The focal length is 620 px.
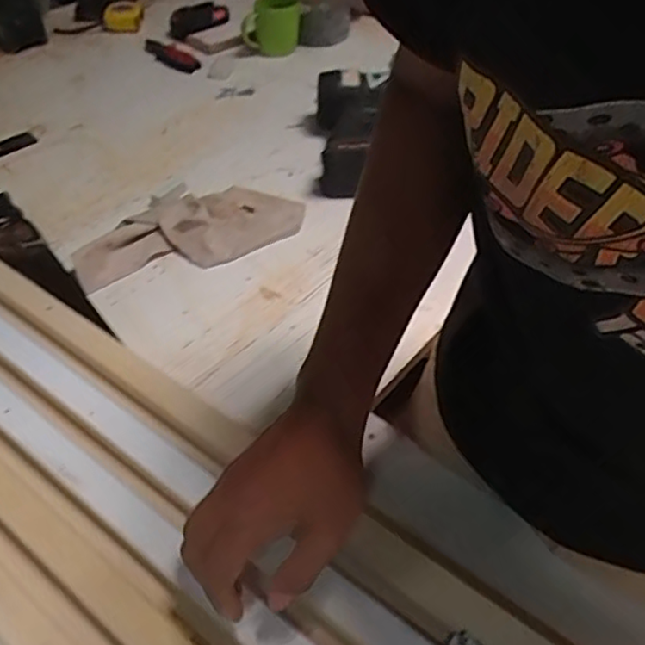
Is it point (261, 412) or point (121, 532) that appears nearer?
point (121, 532)

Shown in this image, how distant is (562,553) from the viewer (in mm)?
527

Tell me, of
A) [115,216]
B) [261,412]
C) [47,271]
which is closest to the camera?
[261,412]

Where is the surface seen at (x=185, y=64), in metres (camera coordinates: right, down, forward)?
(-0.274, -0.513, 1.221)

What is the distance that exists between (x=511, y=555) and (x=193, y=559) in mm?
284

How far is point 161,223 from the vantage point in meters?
0.812

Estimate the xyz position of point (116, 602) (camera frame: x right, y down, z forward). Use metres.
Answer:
(-0.147, 0.200, 0.430)

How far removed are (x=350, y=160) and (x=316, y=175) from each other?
0.076 meters

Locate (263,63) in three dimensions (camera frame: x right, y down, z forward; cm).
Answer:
(-11.8, -51.5, 123.3)

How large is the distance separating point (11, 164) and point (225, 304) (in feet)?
1.680

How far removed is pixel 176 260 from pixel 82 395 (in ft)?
0.905

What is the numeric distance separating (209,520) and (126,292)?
430 mm

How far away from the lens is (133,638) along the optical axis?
1.358 feet

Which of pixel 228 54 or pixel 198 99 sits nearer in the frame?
pixel 198 99

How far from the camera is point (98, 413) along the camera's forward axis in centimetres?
54.4

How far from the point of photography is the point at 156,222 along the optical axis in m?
0.816

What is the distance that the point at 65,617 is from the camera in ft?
1.371

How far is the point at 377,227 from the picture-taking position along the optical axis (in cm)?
43.6

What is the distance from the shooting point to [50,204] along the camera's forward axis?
872 millimetres

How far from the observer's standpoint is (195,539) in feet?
1.278

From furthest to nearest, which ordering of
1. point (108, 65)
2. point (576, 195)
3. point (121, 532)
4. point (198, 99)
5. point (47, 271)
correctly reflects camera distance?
point (108, 65)
point (198, 99)
point (47, 271)
point (121, 532)
point (576, 195)

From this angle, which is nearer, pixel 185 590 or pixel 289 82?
pixel 185 590

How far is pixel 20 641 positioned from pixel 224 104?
0.927 metres
